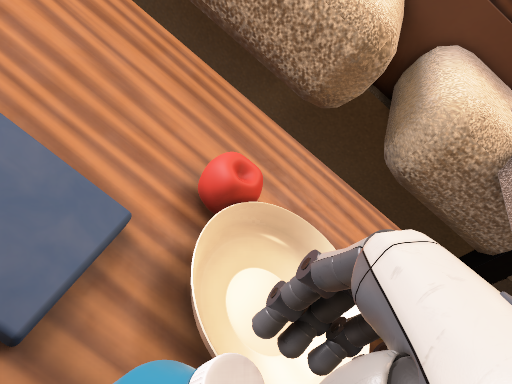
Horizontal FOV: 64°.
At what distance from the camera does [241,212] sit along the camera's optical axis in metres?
0.493

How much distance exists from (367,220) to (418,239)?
626 millimetres

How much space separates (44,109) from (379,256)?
18.13 inches

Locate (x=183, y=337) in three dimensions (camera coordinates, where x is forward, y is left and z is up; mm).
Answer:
(411, 73, -147)

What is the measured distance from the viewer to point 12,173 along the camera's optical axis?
0.375 metres

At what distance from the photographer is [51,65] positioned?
0.512 metres

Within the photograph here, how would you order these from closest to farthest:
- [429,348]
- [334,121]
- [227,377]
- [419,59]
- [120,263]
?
[429,348] < [227,377] < [120,263] < [419,59] < [334,121]

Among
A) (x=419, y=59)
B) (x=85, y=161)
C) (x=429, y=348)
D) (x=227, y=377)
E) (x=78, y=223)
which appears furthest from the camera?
(x=419, y=59)

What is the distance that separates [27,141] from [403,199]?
1.130 m

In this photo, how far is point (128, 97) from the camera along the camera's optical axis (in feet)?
1.834

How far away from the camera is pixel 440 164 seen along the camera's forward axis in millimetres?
805

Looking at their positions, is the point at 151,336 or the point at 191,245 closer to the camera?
the point at 151,336

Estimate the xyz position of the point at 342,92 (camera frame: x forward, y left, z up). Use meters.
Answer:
(0.802, -0.170, 0.196)

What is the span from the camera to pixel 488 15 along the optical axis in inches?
39.11

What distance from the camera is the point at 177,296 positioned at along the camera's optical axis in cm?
43.2

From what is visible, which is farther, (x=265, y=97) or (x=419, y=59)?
(x=265, y=97)

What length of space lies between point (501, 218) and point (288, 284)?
805 millimetres

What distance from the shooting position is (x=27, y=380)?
31.8 cm

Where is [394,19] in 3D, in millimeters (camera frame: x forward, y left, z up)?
(787, -268, 334)

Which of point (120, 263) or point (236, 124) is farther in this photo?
point (236, 124)

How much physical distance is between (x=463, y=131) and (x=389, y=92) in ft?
1.448

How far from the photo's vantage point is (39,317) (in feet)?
1.065

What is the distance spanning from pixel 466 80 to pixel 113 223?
2.588 ft
